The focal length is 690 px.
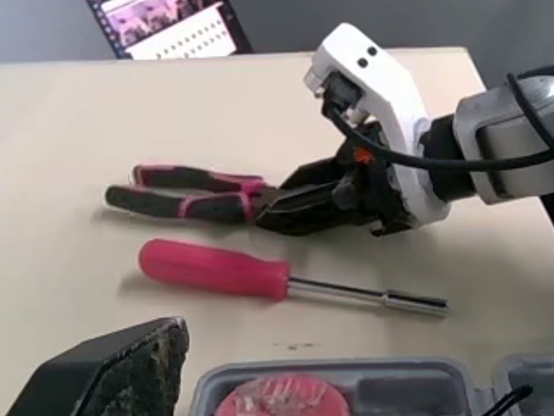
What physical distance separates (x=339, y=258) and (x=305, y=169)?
0.190 ft

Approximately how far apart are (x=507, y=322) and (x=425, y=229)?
0.092 m

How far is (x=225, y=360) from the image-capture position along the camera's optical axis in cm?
33.2

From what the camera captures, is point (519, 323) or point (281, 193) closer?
point (519, 323)

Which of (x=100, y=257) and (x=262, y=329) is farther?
(x=100, y=257)

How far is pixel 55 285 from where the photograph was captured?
1.309 feet

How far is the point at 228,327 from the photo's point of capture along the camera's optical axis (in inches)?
13.88

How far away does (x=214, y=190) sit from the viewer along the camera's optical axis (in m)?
0.455

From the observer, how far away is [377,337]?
1.091 ft

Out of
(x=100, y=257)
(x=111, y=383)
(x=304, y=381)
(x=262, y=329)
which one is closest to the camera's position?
(x=111, y=383)

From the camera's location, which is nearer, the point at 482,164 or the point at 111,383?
the point at 111,383

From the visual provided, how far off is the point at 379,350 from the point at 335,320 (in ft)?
0.102

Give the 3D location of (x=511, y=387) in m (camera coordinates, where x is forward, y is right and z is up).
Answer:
(0.269, 0.095, -0.073)

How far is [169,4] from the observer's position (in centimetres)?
105.7

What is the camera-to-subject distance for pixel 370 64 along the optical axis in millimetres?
357

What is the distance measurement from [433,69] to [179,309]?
1.180 ft

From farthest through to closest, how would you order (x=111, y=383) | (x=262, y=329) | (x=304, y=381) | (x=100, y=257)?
(x=100, y=257) → (x=262, y=329) → (x=304, y=381) → (x=111, y=383)

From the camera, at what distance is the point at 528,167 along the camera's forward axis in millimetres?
330

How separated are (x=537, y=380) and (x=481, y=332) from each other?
52mm

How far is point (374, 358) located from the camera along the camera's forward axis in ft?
0.964

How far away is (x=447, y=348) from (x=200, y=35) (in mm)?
864

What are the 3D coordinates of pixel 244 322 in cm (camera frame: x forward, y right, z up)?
(35.5, -1.6, -5.8)

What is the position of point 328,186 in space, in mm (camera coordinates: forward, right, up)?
(399, 30, 12)
